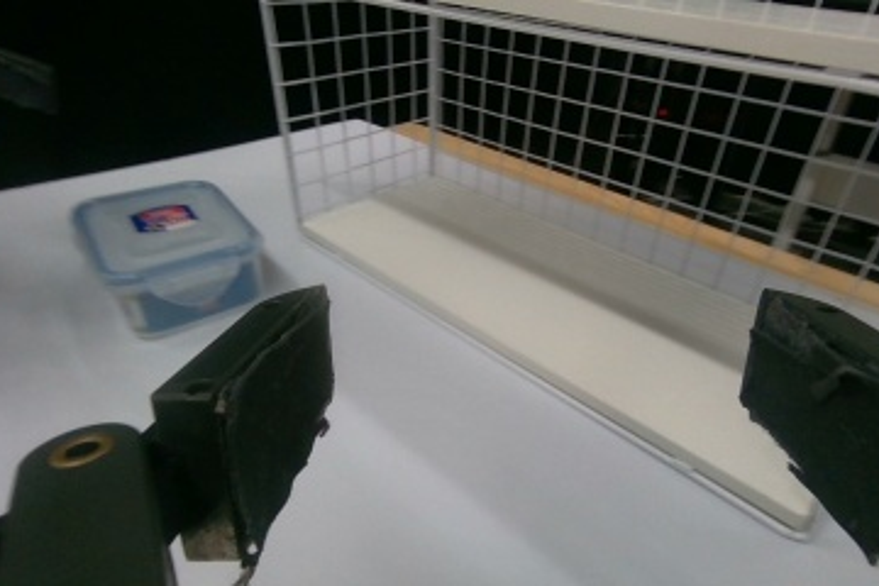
the box located at 172,242 width (real):
8.8 centimetres
the box located at 172,242 observed depth:
32.1 centimetres
